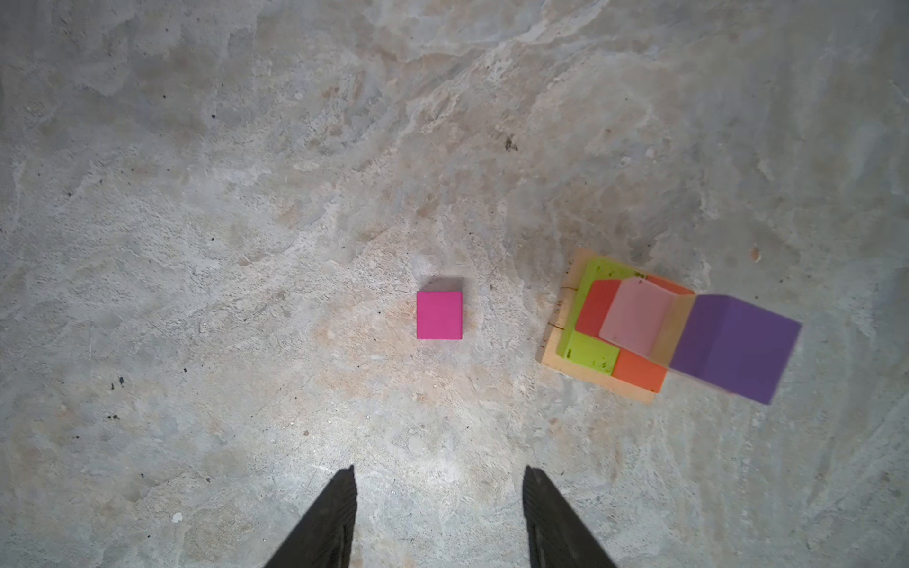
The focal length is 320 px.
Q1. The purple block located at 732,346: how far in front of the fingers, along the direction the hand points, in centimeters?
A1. 3.3 cm

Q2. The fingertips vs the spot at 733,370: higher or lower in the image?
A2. lower

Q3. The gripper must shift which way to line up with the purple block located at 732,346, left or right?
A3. right

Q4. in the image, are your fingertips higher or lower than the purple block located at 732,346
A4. lower

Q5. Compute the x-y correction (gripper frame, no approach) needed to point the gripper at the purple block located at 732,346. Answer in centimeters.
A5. 10.6 cm right, then 2.4 cm up

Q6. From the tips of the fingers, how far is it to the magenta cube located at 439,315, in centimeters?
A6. 12.2 cm

